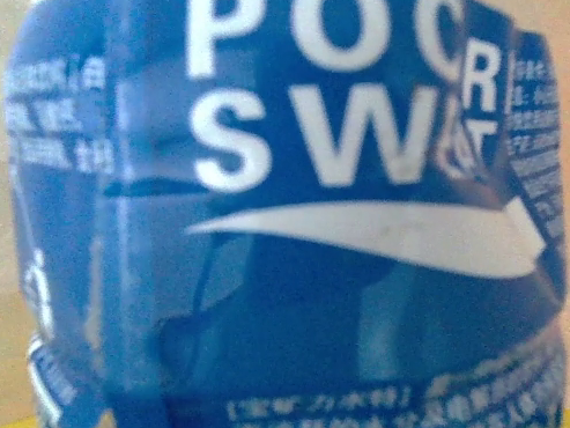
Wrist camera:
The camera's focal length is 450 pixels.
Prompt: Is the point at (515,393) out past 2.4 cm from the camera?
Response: Yes

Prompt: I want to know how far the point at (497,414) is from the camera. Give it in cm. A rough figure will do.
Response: Roughly 6 cm

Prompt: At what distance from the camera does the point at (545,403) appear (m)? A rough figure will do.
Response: Roughly 0.06 m

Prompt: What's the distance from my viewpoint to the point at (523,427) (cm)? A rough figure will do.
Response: Roughly 6 cm

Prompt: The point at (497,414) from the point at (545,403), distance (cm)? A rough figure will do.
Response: Roughly 1 cm

